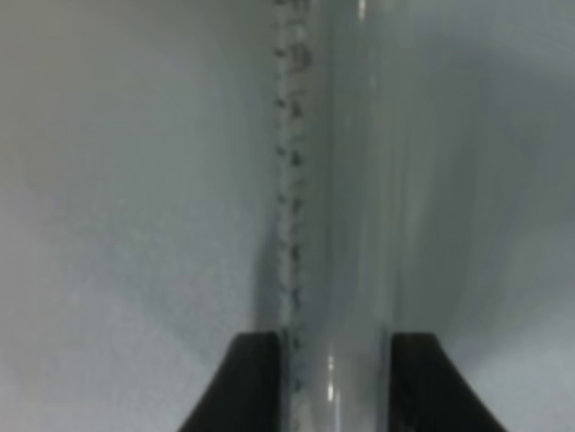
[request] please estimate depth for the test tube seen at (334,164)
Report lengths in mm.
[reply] 125 mm
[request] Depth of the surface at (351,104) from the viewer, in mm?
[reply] 122 mm
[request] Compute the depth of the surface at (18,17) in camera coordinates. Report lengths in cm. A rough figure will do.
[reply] 12 cm
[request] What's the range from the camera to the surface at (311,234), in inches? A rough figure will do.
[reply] 5 in
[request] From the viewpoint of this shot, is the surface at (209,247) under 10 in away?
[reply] Yes
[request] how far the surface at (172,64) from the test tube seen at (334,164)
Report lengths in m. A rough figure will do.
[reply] 0.03 m
